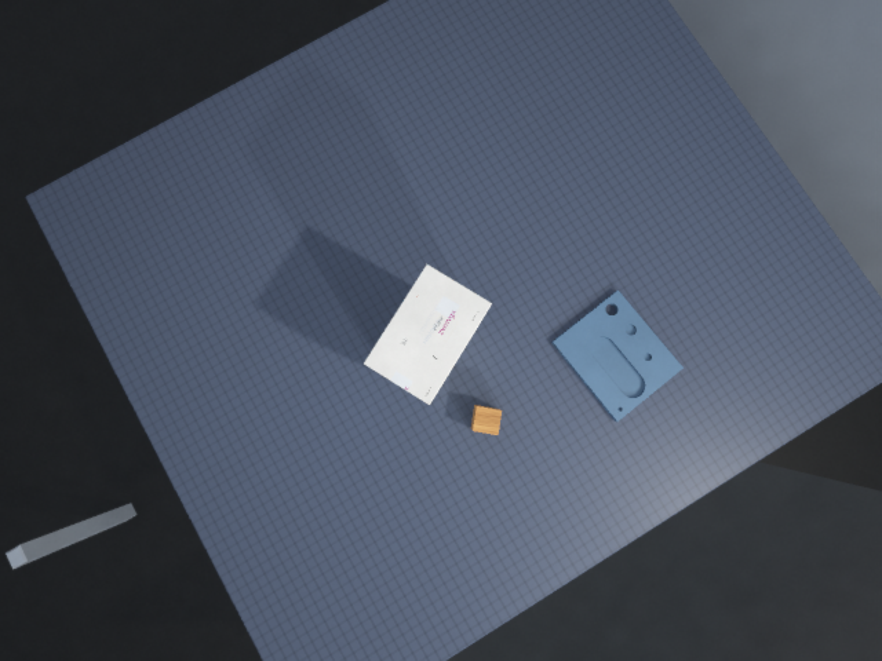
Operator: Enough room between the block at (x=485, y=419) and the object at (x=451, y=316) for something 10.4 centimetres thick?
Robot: no
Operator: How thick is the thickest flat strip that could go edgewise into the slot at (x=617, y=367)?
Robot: 3.6 centimetres
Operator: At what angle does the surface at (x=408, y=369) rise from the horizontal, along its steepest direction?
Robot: 0 degrees
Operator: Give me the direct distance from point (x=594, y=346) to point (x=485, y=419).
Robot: 19.0 centimetres
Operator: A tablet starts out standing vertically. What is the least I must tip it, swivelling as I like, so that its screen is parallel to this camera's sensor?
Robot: 83 degrees
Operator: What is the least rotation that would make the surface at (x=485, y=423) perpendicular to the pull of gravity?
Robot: 0 degrees
